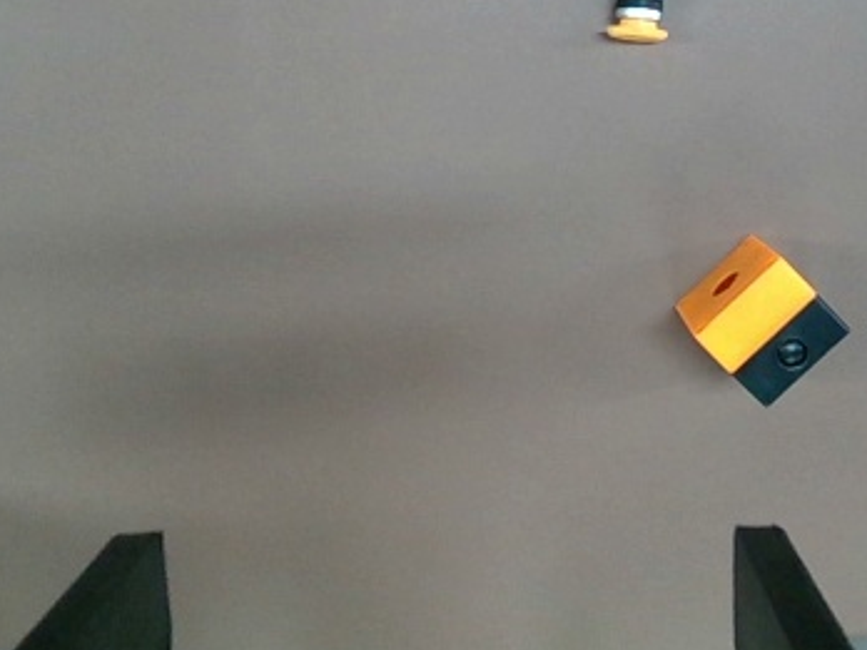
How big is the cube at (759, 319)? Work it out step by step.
Physical size ≈ 8.9 cm
Edge pixels: (712, 269), (806, 368)
Apparent size = √((806 − 712)² + (368 − 269)²) = 137 px
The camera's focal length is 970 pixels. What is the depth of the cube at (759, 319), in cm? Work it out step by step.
Distance = focal length × physical size ÷ apparent size = 970 × 8.9 ÷ 137 = 63.0 cm
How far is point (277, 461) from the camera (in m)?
0.670
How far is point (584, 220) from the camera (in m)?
0.644
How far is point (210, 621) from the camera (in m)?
0.689
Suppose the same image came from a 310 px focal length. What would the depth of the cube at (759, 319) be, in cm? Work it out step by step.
Distance = focal length × physical size ÷ apparent size = 310 × 8.9 ÷ 137 = 20.1 cm
